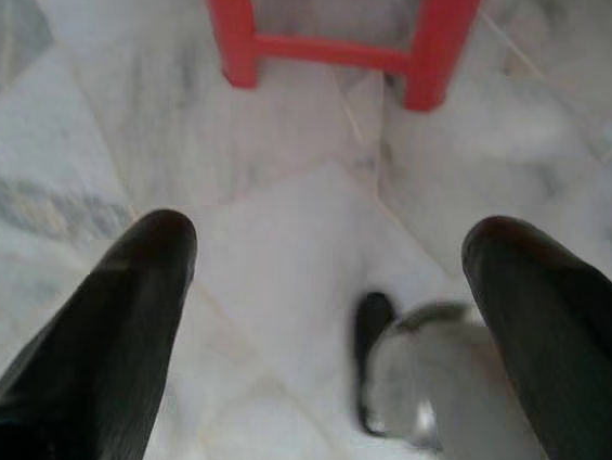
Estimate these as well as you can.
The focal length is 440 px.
Q: Which is at less depth: the spot at pixel 83,289 or the spot at pixel 385,110?
[a] the spot at pixel 83,289
[b] the spot at pixel 385,110
A: [a] the spot at pixel 83,289
Q: how far away is the spot at pixel 109,105 from the camera in this shot
[a] 67.3 cm
[b] 32.9 cm
A: [a] 67.3 cm
Q: From the camera, how far is the spot at pixel 147,86?
[a] 67.1 cm
[b] 34.8 cm
A: [a] 67.1 cm
